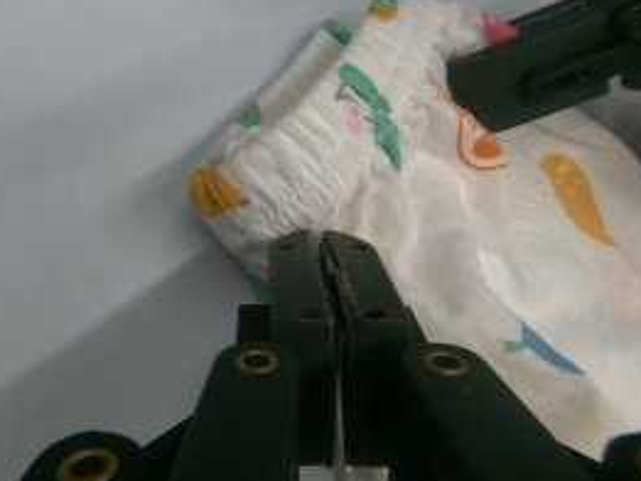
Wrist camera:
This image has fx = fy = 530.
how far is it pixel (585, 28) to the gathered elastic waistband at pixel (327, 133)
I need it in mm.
approx 83 millimeters
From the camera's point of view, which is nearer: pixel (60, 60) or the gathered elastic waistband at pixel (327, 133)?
The gathered elastic waistband at pixel (327, 133) is in front.
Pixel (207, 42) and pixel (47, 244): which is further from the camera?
It's pixel (207, 42).
